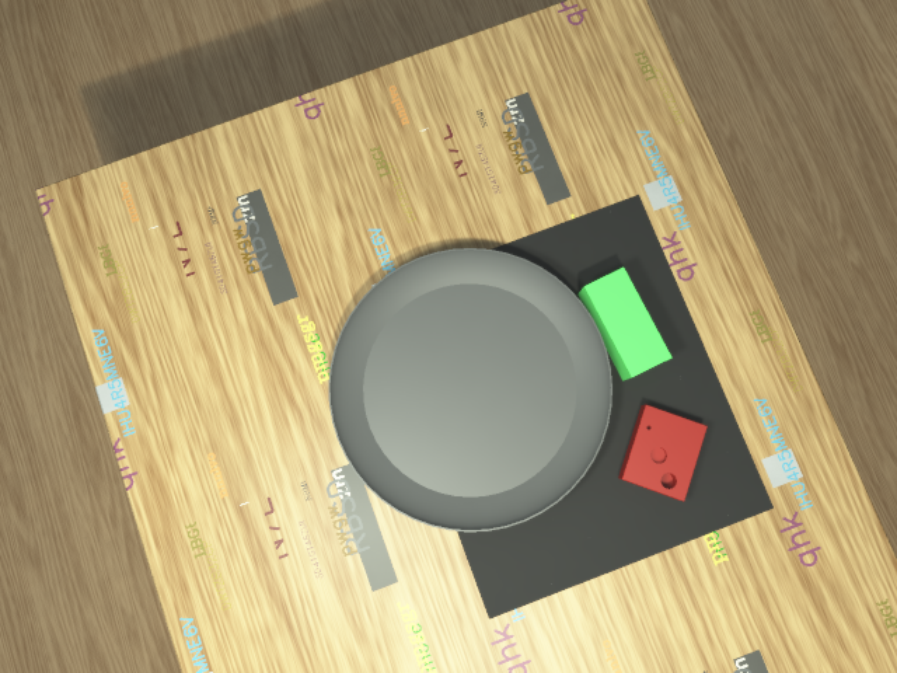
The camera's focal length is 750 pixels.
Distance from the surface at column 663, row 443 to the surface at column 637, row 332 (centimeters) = 10.1 centimetres
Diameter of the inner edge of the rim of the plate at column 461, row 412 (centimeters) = 24.8 centimetres
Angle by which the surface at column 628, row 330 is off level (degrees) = 0°
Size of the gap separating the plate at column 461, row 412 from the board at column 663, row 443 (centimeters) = 3.1 centimetres
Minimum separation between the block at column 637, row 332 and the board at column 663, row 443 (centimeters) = 2.7 centimetres
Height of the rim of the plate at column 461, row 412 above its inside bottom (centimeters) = 2.4 centimetres
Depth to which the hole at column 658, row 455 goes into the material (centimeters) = 0.5 centimetres
